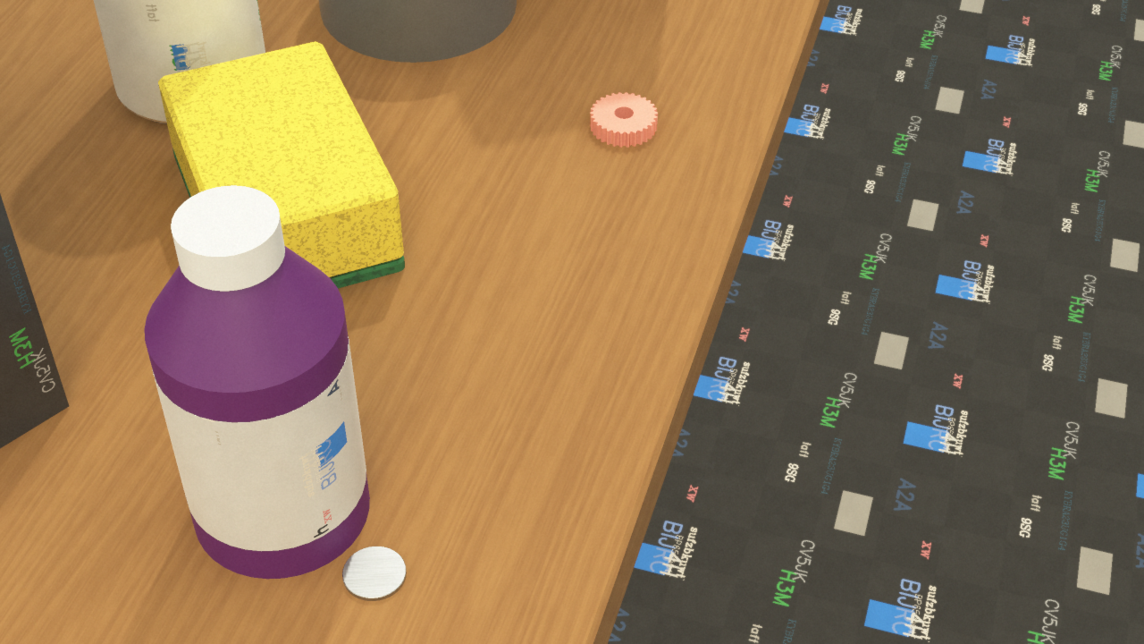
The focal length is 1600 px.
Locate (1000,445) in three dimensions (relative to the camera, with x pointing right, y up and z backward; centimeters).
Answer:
(38.5, -11.1, -144.2)

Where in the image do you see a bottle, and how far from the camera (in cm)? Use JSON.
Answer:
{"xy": [257, 391], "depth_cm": 45.7}

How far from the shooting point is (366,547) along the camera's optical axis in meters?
0.525

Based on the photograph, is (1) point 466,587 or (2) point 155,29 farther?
(2) point 155,29

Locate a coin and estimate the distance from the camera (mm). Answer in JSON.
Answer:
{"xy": [374, 573], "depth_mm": 518}

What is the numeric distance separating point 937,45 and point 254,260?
5.096ft

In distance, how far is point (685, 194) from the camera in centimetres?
65.5

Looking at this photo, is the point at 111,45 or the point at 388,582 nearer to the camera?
the point at 388,582

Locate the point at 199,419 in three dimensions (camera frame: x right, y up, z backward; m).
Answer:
(-0.108, -0.028, -0.467)

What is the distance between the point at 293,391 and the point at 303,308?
0.024m

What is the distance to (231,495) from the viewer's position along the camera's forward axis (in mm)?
490

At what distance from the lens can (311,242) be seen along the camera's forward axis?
59.3 cm

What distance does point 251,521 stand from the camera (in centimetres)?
49.8

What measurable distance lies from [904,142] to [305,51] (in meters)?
1.194

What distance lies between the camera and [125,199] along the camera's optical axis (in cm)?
65.1

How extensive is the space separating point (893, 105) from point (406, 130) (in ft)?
3.941

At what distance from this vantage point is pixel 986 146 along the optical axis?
174.4 centimetres

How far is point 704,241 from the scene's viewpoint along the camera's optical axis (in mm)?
634
